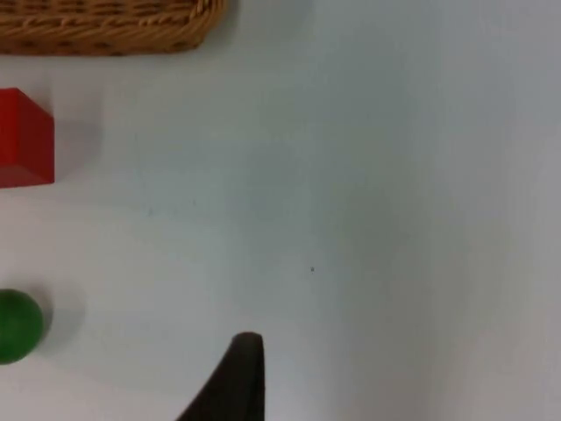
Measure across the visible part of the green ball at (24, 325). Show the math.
Real size ~ 3.9 cm
Edge pixels: (24, 292), (24, 357)
Size in the image = 357 - 292 = 65 px
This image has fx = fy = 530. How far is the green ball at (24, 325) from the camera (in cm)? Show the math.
Depth = focal length * real size / size in the image = 530 * 3.9 / 65 = 31.8 cm
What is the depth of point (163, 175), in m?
0.368
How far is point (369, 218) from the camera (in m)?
0.358
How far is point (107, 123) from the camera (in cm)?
37.7
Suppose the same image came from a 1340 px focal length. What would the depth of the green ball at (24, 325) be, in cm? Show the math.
Depth = focal length * real size / size in the image = 1340 * 3.9 / 65 = 80.4 cm
